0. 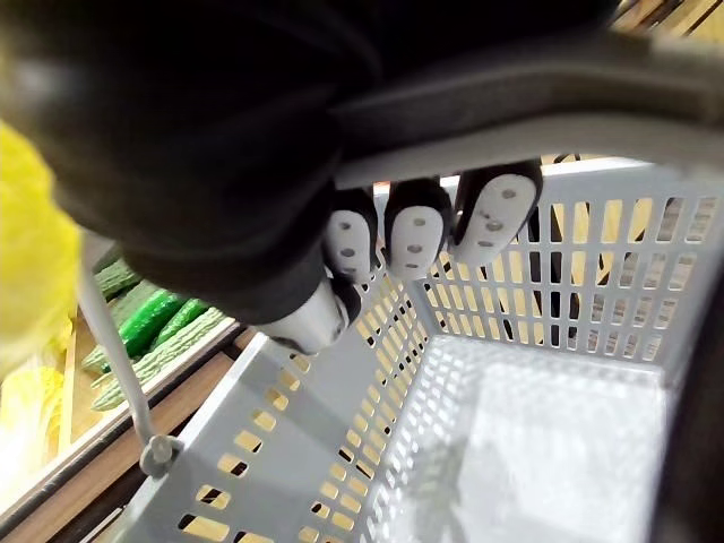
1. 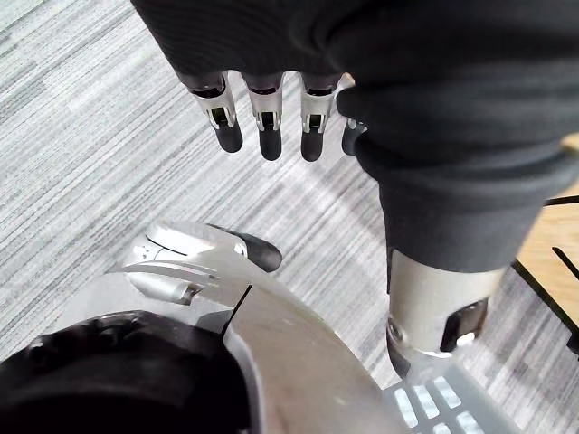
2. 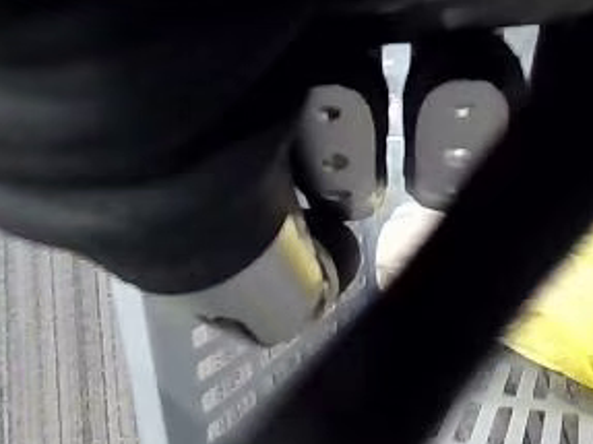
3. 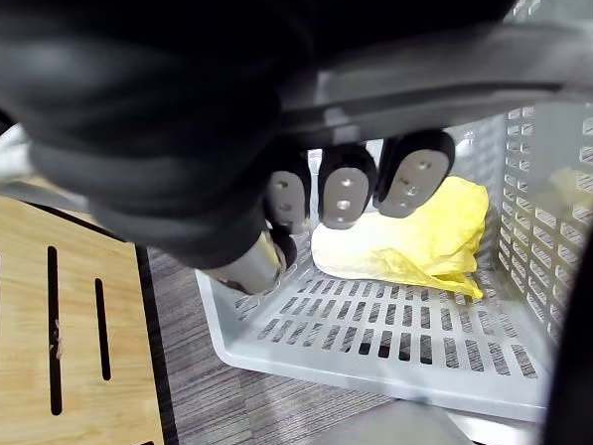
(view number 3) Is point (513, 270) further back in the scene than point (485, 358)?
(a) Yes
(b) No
(a) Yes

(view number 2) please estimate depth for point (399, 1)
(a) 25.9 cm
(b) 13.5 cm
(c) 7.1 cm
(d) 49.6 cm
(c) 7.1 cm

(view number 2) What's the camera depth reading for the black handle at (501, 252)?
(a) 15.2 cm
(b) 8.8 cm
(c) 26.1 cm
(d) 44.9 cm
(b) 8.8 cm

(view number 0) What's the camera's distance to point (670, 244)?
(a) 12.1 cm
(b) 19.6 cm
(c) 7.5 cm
(b) 19.6 cm

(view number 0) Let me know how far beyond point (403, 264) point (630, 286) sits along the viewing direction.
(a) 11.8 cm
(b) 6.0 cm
(a) 11.8 cm

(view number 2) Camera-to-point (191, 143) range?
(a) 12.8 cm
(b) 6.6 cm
(b) 6.6 cm

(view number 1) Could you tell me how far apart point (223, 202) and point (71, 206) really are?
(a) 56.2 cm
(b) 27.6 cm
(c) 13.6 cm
(b) 27.6 cm

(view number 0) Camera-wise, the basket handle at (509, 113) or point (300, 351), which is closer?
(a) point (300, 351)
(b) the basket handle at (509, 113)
(b) the basket handle at (509, 113)

